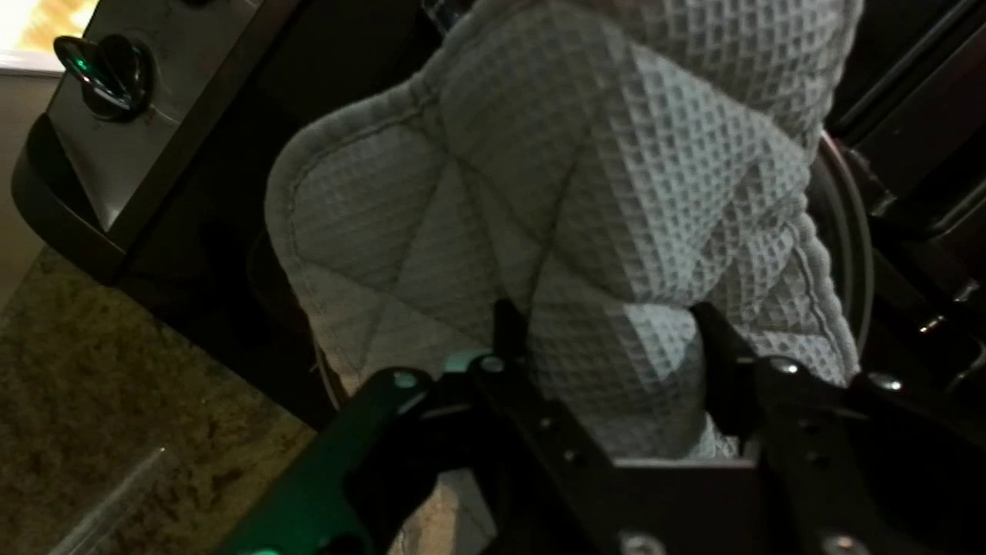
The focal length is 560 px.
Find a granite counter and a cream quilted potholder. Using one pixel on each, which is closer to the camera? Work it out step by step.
Granite counter: pixel (130, 392), depth ~ 34.2 cm
Cream quilted potholder: pixel (477, 208), depth ~ 14.8 cm
Compare the depths: 14.8 < 34.2
Closer: cream quilted potholder
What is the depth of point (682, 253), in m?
0.135
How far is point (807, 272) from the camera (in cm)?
16.5
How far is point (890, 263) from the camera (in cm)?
28.0
